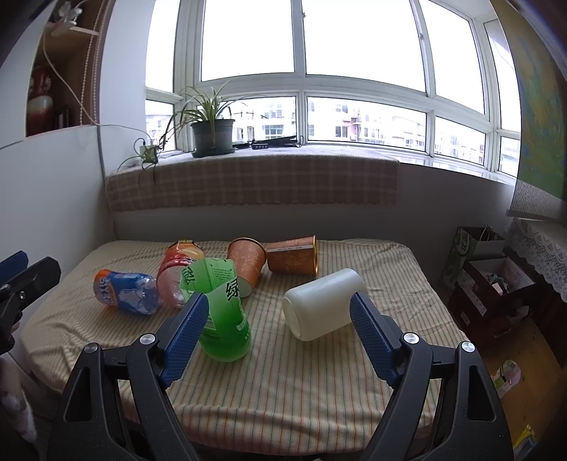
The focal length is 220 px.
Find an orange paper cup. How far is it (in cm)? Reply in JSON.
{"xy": [246, 262], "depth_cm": 33.8}
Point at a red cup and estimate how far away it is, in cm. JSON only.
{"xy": [175, 269], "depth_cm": 28.2}
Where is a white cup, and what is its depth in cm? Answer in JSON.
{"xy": [324, 303], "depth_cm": 23.9}
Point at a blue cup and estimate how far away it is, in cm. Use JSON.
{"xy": [123, 291], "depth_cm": 26.3}
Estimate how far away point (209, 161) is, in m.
0.54
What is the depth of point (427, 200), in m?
0.55
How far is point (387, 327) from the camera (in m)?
0.08
